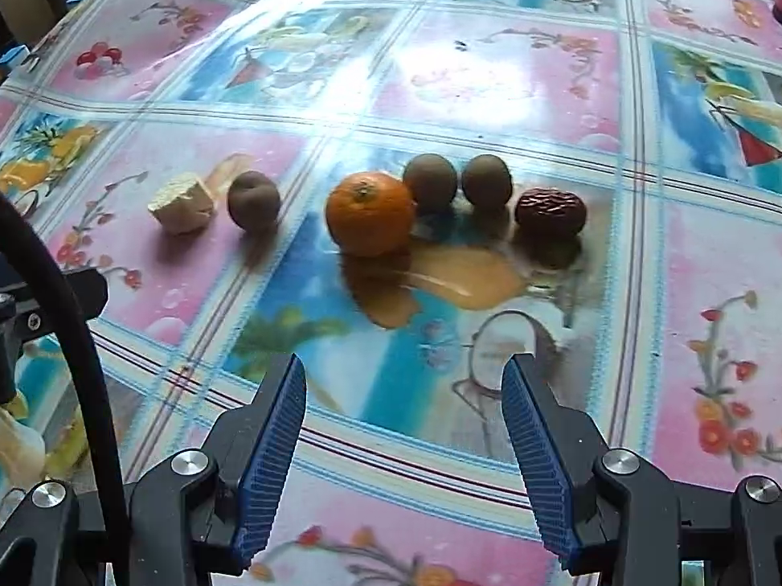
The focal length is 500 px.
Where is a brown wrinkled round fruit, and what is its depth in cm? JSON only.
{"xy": [550, 213], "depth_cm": 17.9}
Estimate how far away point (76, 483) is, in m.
0.14
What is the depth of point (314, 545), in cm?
12.9
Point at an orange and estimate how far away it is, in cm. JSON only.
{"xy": [372, 206], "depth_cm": 17.6}
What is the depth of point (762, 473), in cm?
11.8
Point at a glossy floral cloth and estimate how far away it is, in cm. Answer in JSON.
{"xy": [778, 297], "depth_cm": 15.5}
